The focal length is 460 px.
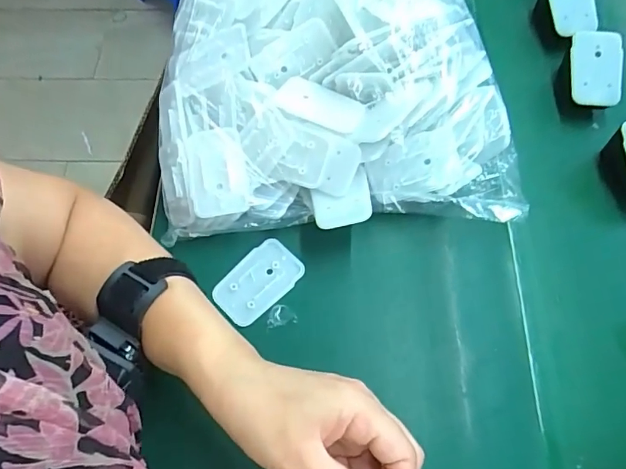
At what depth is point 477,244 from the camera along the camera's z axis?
13.85 inches

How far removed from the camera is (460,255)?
0.355 m

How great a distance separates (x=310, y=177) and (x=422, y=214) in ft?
0.300

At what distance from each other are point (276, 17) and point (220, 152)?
120 millimetres

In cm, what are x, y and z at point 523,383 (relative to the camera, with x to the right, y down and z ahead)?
(15.0, 10.6, 33.0)

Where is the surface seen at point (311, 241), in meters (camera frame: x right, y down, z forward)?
(-0.001, 0.005, 0.377)

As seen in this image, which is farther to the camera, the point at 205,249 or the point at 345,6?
the point at 205,249

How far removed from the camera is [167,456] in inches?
11.82

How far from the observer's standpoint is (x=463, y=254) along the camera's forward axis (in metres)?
0.354

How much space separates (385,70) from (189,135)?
16.0 cm

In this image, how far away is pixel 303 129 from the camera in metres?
0.354

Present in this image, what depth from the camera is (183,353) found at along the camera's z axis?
25.9 cm

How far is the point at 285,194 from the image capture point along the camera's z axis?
0.372 metres

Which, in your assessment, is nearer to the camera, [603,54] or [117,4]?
[603,54]

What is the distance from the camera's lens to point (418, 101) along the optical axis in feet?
1.122

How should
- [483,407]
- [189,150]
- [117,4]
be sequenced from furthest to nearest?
[117,4], [189,150], [483,407]

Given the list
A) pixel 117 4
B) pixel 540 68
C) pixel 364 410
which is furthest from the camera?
pixel 117 4

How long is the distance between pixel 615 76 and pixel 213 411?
41.0cm

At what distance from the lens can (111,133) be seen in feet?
4.319

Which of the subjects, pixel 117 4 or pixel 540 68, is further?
pixel 117 4

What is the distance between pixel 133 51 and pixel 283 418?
139.9cm

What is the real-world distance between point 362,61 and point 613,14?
0.257 m

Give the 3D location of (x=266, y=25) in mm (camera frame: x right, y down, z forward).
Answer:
(-37, -169, 375)
